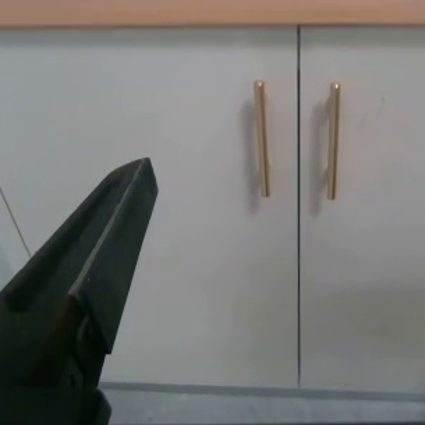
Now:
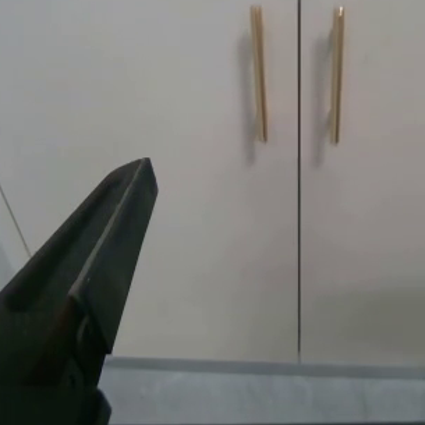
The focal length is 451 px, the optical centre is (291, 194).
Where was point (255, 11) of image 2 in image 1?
[258, 85]
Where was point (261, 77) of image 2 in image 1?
[263, 143]
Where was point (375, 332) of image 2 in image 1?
[370, 359]
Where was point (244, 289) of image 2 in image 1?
[247, 321]
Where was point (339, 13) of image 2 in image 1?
[335, 88]
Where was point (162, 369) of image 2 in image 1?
[168, 390]
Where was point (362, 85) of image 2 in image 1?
[357, 147]
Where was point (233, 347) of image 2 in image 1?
[236, 372]
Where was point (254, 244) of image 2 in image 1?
[256, 282]
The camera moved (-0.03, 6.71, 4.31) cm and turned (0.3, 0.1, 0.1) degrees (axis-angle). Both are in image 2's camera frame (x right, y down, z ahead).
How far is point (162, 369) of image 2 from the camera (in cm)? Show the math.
Match in image 1: (168, 390)
Lens distortion: small
Without the rotation = (168, 390) rotated by (-0.3, -0.1, -0.1) degrees = (167, 393)
Disparity in y = 393 − 369 = 24 px
Pixels from centre = 393 − 194 = 199 px
Depth = (focal length × move down − pixels from centre × move ahead) / disparity = (451 × 6.71 − 199 × 4.31) / 24 = (3026.21 − 857.69) / 24 = 2168.52 / 24 = 90.4 cm
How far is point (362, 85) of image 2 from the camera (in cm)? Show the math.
Match in image 1: (357, 147)
Lens distortion: small
Without the rotation = (357, 147) rotated by (-0.3, -0.1, -0.1) degrees = (356, 149)
Disparity in y = 149 − 85 = 64 px
Pixels from centre = 149 − 194 = -45 px
Depth = (focal length × move down − pixels from centre × move ahead) / disparity = (451 × 6.71 − (-45) × 4.31) / 64 = (3026.21 − (-193.95)) / 64 = 3220.16 / 64 = 50.3 cm
